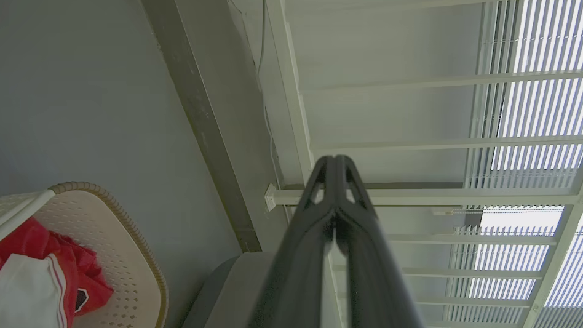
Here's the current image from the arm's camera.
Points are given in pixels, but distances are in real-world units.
How far off is point (525, 217) from point (474, 34)? Reply in plain English.
=> Around 0.638m.
Not the pixel distance, the real one: how far is point (93, 150) from point (111, 252)? Reply in plain English.
=> Best guess: 0.180m.
Order point (525, 217) and point (559, 64) by distance to the camera: which is closest? Reply in plain English.
=> Going with point (559, 64).
Distance of point (111, 252) from the lens? Reply in plain English.
=> Roughly 0.464m.
Out of point (93, 150) and point (474, 34), which one is the farther away? Reply in plain English.
=> It's point (474, 34).
